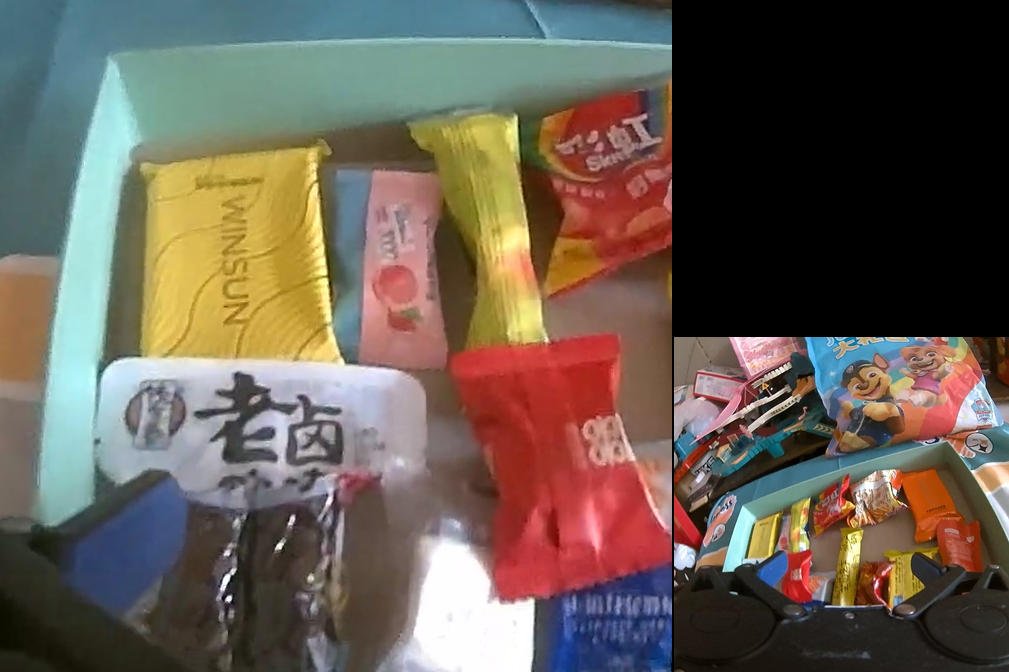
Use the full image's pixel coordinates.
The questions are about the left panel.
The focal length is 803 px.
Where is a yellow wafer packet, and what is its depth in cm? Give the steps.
Location: (233, 252)
Edge pixels: (142, 267), (326, 253)
Size in pixels = sqrt((326 - 142)^2 + (267 - 253)^2) = 185 px
Real size: about 5.9 cm
Depth = focal length * real size / size in pixels = 803 * 5.9 / 185 = 25.6 cm
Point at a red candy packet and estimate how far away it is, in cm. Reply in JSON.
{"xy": [561, 467], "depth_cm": 20.1}
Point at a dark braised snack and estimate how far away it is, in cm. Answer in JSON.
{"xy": [255, 521], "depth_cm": 19.6}
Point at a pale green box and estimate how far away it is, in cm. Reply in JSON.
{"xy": [83, 262], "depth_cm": 21.4}
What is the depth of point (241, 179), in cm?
26.6
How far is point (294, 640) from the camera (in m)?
0.178
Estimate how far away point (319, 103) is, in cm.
27.9
